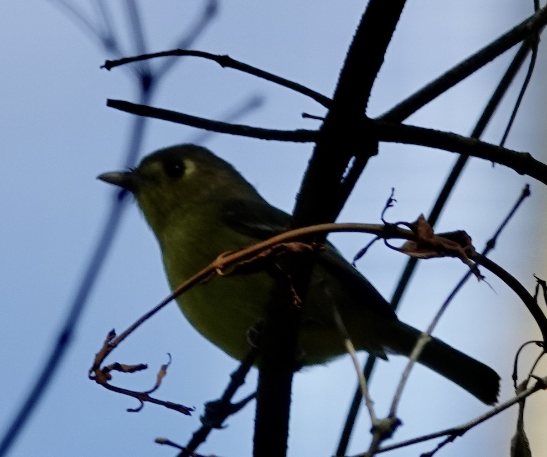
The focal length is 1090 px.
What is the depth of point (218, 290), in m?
0.261
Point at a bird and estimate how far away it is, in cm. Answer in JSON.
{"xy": [239, 302], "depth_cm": 25.9}
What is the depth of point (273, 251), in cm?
16.1
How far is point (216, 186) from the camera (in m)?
0.307
